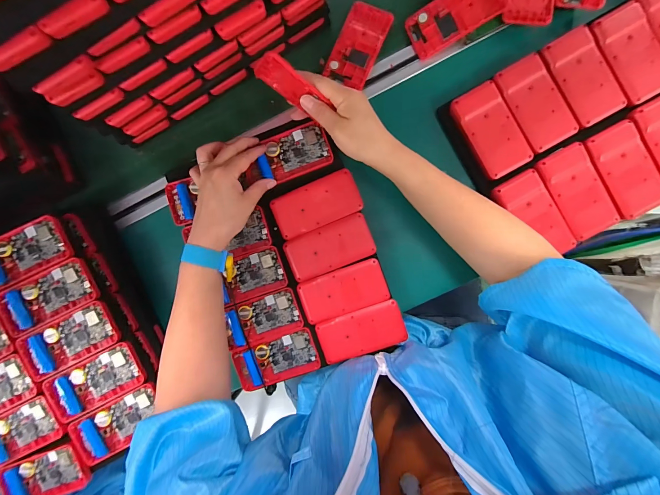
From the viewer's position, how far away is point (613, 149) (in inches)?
15.34

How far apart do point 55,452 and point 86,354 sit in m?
0.135

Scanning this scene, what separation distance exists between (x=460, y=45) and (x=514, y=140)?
15.1cm

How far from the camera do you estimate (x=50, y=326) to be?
0.393 metres

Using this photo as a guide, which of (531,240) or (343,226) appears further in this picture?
(343,226)

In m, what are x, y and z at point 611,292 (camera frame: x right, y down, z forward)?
(0.274, 0.044, 0.292)

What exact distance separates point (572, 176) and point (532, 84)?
13.0 centimetres

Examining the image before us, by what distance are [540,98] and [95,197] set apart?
2.145 ft

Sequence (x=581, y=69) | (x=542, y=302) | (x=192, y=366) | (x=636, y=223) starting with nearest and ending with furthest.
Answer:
(x=542, y=302) → (x=192, y=366) → (x=581, y=69) → (x=636, y=223)

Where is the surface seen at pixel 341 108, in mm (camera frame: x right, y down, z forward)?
(13, -157, 339)

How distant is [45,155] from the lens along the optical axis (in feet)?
1.440

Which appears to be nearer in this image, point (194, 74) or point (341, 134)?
point (341, 134)

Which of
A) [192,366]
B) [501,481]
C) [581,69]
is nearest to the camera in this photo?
[501,481]

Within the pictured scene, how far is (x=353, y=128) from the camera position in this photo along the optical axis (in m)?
0.342

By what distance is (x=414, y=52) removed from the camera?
42.2 cm

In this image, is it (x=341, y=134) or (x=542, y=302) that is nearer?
(x=542, y=302)

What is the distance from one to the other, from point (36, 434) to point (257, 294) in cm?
34.2

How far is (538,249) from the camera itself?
338mm

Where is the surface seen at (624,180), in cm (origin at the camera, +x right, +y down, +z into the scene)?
(38.4, -8.8, 39.2)

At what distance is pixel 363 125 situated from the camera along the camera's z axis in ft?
1.120

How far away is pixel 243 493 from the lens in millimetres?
257

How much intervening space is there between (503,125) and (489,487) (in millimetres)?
397

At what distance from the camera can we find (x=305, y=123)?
42.4 cm
